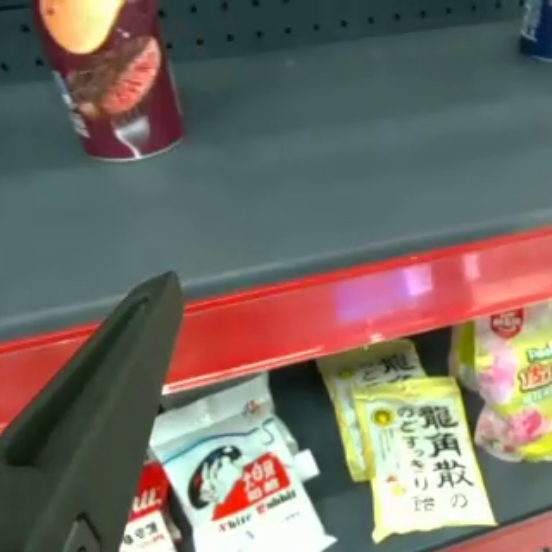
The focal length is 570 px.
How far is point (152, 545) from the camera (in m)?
0.562
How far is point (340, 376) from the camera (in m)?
0.729
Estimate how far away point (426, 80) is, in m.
0.433
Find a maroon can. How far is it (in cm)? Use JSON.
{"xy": [99, 33], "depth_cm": 29.8}
